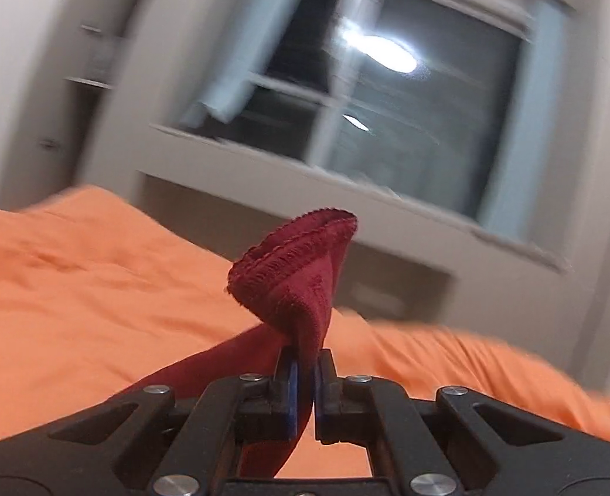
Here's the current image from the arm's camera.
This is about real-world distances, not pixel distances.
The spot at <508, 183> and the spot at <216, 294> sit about 5.7ft from each other.
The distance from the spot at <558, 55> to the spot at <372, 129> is 4.0ft.
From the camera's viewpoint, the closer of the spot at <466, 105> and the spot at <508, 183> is the spot at <508, 183>.
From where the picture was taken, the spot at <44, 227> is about 2.7ft away.
